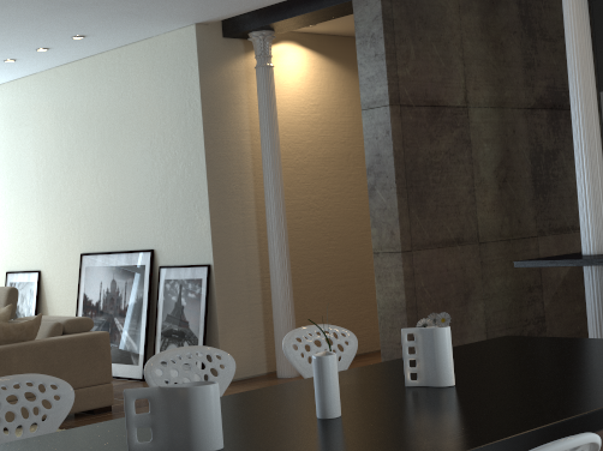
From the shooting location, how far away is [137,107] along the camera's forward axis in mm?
9437

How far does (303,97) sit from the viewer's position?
961 centimetres

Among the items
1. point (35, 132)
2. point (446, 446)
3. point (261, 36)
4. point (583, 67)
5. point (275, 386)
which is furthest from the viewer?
point (35, 132)

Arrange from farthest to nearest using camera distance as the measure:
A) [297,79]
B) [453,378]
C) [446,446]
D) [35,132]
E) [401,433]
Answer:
[35,132] → [297,79] → [453,378] → [401,433] → [446,446]

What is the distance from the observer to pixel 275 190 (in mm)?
8859

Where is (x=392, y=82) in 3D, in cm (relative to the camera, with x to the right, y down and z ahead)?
(62, -99, 733)

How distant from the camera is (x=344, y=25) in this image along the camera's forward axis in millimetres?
9490

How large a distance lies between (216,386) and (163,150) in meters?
6.66

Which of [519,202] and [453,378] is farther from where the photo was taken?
[519,202]

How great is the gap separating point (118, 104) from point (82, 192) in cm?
104

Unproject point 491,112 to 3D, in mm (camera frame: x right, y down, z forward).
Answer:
(1436, -860, 8102)

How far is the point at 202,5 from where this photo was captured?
8.10 meters

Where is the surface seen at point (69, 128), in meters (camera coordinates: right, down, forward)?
(-2.27, -0.94, 10.28)

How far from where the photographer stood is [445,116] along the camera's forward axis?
771cm

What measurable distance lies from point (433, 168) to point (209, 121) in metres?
2.16

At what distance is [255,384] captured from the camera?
8.62 m

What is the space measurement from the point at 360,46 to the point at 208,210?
2119mm

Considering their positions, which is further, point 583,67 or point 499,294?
point 499,294

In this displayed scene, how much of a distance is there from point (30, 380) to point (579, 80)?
14.2ft

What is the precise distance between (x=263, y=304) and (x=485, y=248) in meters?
2.12

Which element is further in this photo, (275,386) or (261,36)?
(261,36)

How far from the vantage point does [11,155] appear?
11.1 m

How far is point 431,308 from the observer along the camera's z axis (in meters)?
7.49
